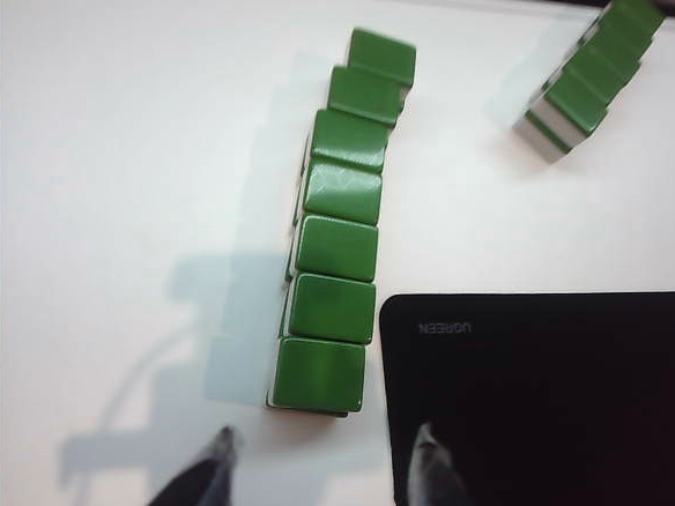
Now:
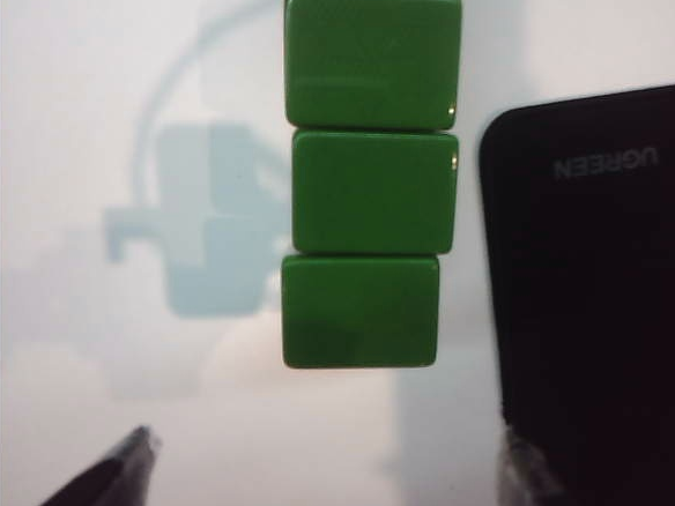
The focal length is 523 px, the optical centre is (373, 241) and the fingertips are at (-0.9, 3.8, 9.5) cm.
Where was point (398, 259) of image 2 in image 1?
[343, 343]
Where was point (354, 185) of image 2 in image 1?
[324, 301]
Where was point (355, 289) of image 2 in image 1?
[319, 357]
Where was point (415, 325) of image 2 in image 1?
[349, 383]
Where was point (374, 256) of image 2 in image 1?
[330, 341]
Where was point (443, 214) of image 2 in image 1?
[367, 321]
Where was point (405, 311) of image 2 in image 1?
[344, 374]
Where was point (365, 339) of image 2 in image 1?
[321, 388]
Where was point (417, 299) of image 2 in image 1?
[352, 367]
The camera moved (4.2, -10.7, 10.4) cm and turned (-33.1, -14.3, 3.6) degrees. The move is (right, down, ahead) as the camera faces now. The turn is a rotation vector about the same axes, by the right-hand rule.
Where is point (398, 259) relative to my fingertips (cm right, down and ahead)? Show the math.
Match in image 1: (343, 343)
Lens distortion: small
Without the rotation = (343, 343) rotated by (33.1, 14.3, -3.6) degrees = (478, 24)
Disparity in y = 24 - 259 = -235 px
Pixels from centre = 24 - 241 = -217 px
Depth = (focal length * move down - pixels from centre * move ahead) / disparity = (523 * (-10.7) - (-217) * 10.4) / (-235) = (-5596.1 - (-2256.8)) / (-235) = -3339.3 / (-235) = 14.2 cm
Right of the camera = (x - centre x) * depth / focal length = (398 - 373) * 14.2 / 523 = 0.7 cm
Down from the camera = (y - centre y) * depth / focal length = (259 - 241) * 14.2 / 523 = 0.5 cm
From the fingertips = (right, down, depth) - fingertips = (0.7, 0.5, 14.2) - (-0.9, 3.8, 9.5) = (1.6, -3.3, 4.7) cm
Between the fingers? no
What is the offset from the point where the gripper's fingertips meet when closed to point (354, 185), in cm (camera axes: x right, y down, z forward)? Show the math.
Match in image 1: (324, 301)
Lens distortion: small
Without the rotation = (324, 301) rotated by (33.1, 14.3, -3.6) degrees = (455, -24)
Disparity in y = -24 - 185 = -209 px
Pixels from centre = -24 - 241 = -265 px
Depth = (focal length * move down - pixels from centre * move ahead) / disparity = (523 * (-10.7) - (-265) * 10.4) / (-209) = (-5596.1 - (-2756)) / (-209) = -2840.1 / (-209) = 13.6 cm
Right of the camera = (x - centre x) * depth / focal length = (354 - 373) * 13.6 / 523 = -0.5 cm
Down from the camera = (y - centre y) * depth / focal length = (185 - 241) * 13.6 / 523 = -1.5 cm
From the fingertips = (right, down, depth) - fingertips = (-0.5, -1.5, 13.6) - (-0.9, 3.8, 9.5) = (0.4, -5.3, 4.1) cm
Between the fingers? no
